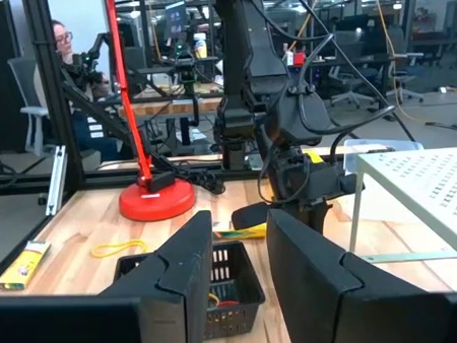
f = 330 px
how far forward along the approach axis is the yellow packet seen at (14, 280) relative to the finger tips
Answer in mm.
Answer: 263mm
Determine the left-right offset of the yellow packet seen at (14, 280) from the fingertips. Answer in mm.
Answer: Left by 278mm
How far should the end effector advance along its axis to be level with the basket seen at (235, 286) (mm)?
Answer: 245mm
